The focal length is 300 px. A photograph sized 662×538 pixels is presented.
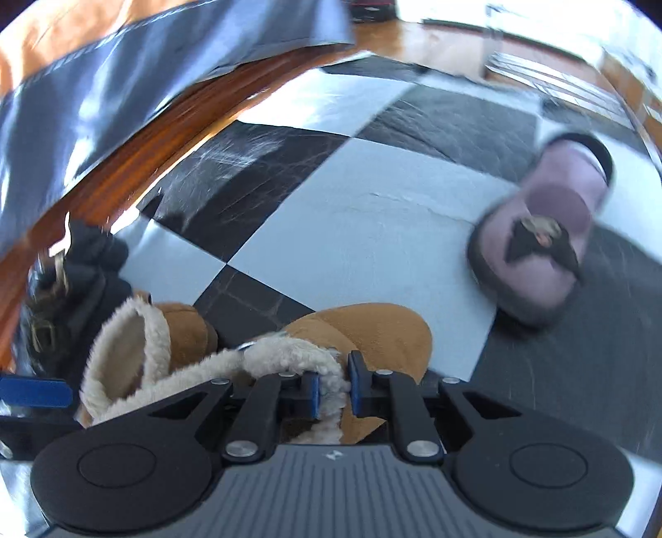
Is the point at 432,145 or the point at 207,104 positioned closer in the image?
the point at 432,145

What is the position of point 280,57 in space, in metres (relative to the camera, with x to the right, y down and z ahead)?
(-0.136, -0.593, 0.632)

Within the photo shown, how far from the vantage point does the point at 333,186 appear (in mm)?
378

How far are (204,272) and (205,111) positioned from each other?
423mm

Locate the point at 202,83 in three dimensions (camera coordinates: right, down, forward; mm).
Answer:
(-265, -411, 488)

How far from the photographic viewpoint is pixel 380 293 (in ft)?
0.93

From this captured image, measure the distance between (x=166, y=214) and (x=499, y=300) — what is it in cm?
45.4

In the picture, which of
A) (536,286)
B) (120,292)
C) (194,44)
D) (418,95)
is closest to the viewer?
(536,286)

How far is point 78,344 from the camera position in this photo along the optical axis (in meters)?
0.26

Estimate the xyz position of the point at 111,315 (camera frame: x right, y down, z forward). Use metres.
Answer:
(-0.261, 0.035, 0.295)

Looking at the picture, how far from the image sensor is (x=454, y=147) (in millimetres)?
390

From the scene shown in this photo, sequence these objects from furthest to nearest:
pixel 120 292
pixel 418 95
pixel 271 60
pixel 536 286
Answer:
pixel 271 60
pixel 418 95
pixel 120 292
pixel 536 286

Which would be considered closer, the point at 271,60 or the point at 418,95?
the point at 418,95

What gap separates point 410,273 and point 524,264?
0.11 m

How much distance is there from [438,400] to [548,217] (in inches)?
9.01

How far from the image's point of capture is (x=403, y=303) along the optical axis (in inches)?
10.84

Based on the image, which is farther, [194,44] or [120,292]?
[194,44]

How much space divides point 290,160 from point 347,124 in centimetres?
12.5

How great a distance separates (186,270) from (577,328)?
43.3 centimetres

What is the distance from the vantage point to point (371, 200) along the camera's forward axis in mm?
354

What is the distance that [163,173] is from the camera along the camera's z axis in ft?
1.60

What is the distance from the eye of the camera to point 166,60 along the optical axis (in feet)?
1.19

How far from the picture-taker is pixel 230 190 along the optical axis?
0.41 meters
